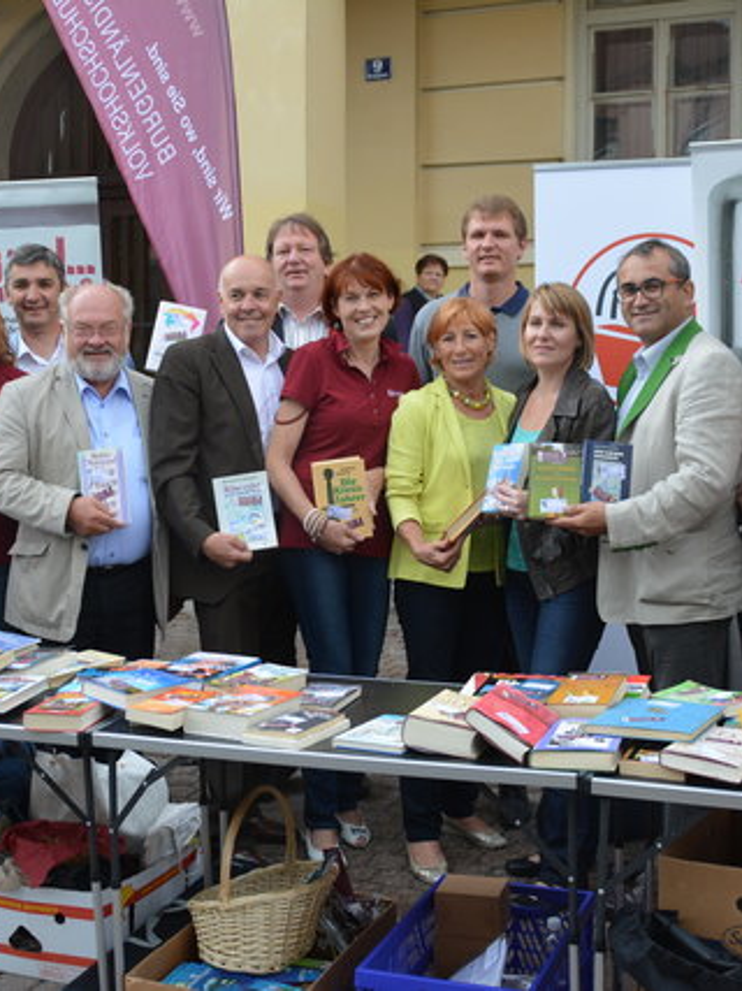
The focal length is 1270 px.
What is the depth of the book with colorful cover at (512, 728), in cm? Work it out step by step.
Edge pixels: (479, 695), (541, 741)
Actual span: about 16.5 cm
Span in the image = sqrt((541 - 479)^2 + (741 - 695)^2) = 77 px
Depth = focal length * actual span / span in the image = 1270 * 16.5 / 77 = 272.1 cm
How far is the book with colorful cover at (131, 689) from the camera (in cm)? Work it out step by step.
Edge pixels: (86, 694), (198, 683)
Actual span: about 27.7 cm
Span in the image = sqrt((198 - 86)^2 + (694 - 683)^2) = 113 px
Depth = focal length * actual span / span in the image = 1270 * 27.7 / 113 = 311.3 cm
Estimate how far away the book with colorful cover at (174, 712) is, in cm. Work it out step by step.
Edge pixels: (125, 718), (216, 694)
Actual span: about 21.6 cm
Span in the image = sqrt((216 - 125)^2 + (718 - 694)^2) = 94 px
Depth = focal length * actual span / span in the image = 1270 * 21.6 / 94 = 291.8 cm
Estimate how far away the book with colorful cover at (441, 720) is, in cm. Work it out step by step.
Edge pixels: (401, 733), (476, 733)
Actual span: about 16.1 cm
Span in the image = 476 - 401 = 75 px
Depth = focal length * actual span / span in the image = 1270 * 16.1 / 75 = 272.6 cm
